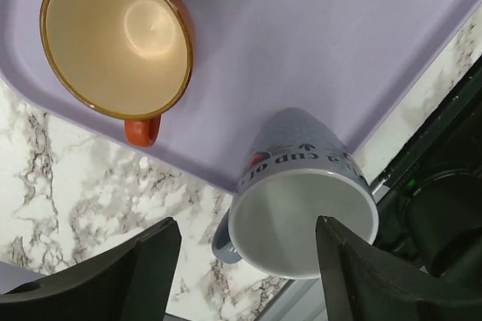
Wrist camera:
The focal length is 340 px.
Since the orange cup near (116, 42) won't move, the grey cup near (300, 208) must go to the left in the image to meet it.
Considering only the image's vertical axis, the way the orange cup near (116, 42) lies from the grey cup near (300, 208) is up.
